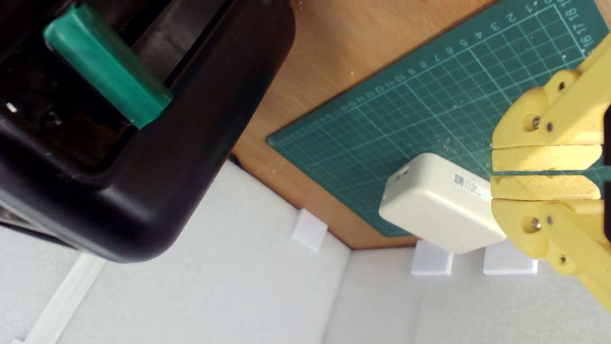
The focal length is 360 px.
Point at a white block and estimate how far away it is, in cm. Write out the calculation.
Location: (431, 263)
Edge pixels: (414, 256), (452, 263)
Apparent size = sqrt((452 - 414)^2 + (263 - 256)^2) = 39 px
Actual size ≈ 6.8 cm
Depth = focal length * actual size / apparent size = 360 * 6.8 / 39 = 62.8 cm
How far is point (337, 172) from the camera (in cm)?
58.0
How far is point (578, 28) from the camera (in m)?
0.28
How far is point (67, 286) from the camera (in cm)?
49.1
